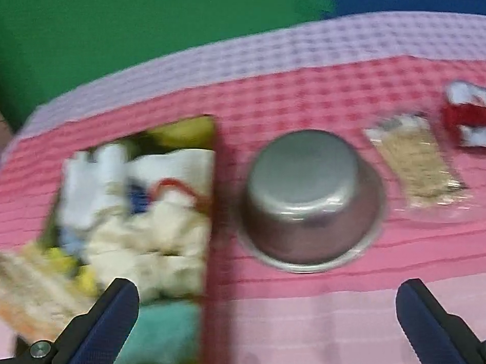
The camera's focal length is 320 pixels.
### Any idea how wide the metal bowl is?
I'd say 10.6 centimetres.

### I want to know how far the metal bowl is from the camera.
Maybe 21.1 centimetres.

